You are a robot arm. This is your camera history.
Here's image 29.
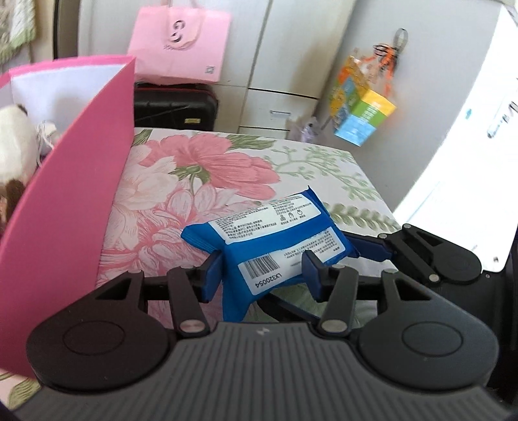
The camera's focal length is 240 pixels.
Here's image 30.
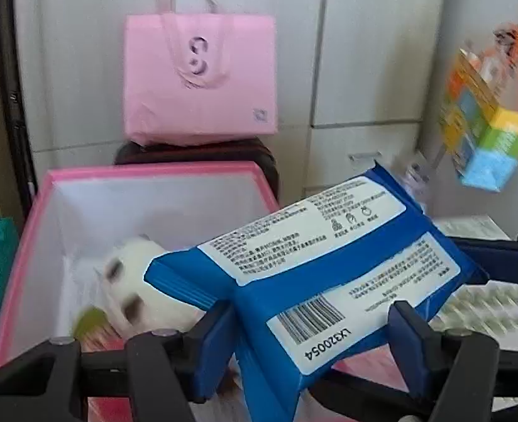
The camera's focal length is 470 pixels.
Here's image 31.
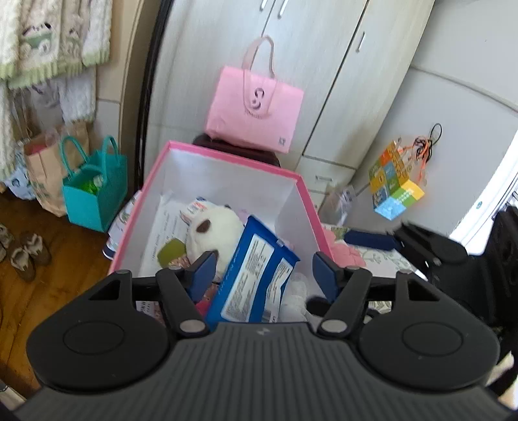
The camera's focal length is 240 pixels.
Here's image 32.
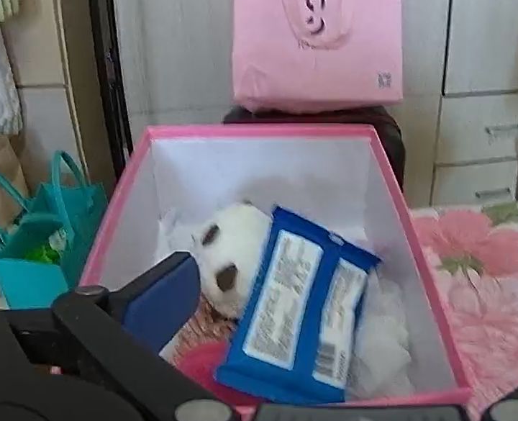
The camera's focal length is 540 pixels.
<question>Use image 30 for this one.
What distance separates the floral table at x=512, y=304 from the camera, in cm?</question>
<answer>Depth: 44.7 cm.</answer>
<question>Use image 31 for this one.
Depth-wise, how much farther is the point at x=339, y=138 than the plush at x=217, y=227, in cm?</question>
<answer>About 83.7 cm further away.</answer>
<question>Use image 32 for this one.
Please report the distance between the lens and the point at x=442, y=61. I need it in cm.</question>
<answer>That's 108.9 cm.</answer>
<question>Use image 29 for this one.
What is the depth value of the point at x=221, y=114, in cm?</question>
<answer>The point at x=221, y=114 sits about 96.0 cm away.</answer>
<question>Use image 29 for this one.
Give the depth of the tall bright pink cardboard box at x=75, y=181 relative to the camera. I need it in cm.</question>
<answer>The depth is 10.6 cm.</answer>
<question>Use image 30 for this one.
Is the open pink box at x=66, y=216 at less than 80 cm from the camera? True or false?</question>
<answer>true</answer>
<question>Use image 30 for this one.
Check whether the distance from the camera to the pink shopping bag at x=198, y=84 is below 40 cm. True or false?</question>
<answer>false</answer>
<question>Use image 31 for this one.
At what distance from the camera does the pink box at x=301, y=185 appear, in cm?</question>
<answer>It's 34.9 cm away.</answer>
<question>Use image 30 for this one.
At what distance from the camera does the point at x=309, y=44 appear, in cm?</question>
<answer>Close to 106.1 cm.</answer>
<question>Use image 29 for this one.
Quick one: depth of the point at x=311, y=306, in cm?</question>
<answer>Estimated at 17.9 cm.</answer>
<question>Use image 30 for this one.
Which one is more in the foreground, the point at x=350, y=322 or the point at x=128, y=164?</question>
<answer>The point at x=350, y=322 sits closer.</answer>
